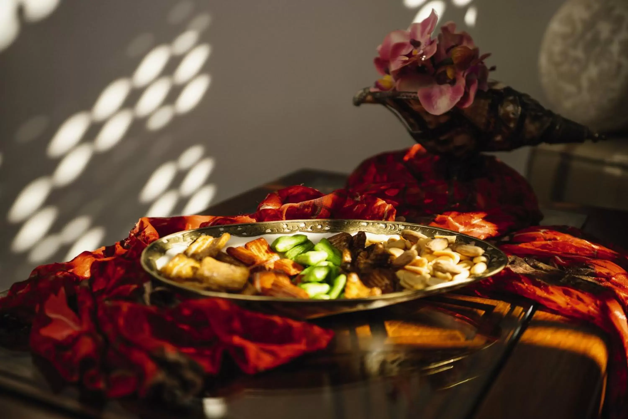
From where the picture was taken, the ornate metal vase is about 1.159m away.
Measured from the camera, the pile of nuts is 0.858m away.
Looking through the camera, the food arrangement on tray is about 0.855m away.
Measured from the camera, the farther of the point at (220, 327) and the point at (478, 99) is the point at (478, 99).
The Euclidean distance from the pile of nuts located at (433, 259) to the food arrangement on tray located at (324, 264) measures 0.103m.
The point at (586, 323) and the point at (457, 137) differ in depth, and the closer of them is the point at (586, 323).
